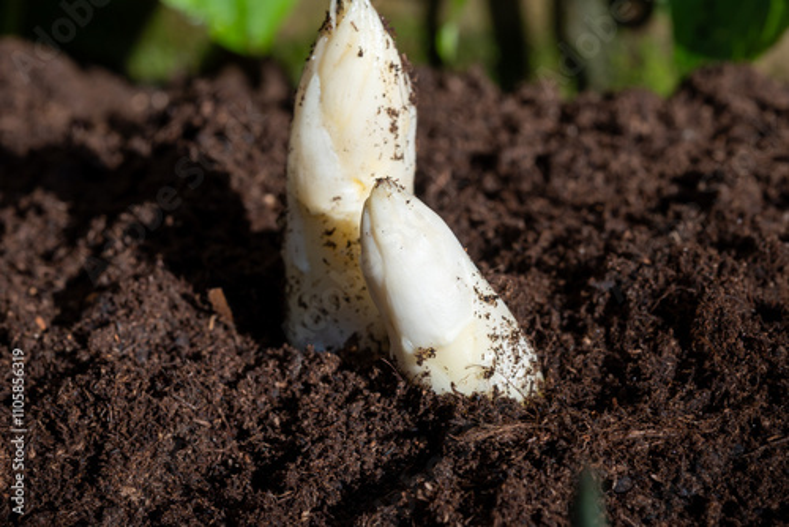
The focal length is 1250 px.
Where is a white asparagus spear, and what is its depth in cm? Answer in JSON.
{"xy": [439, 302], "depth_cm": 21.7}
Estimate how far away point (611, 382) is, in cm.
23.0
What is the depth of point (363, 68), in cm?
22.1
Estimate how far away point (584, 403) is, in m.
0.23
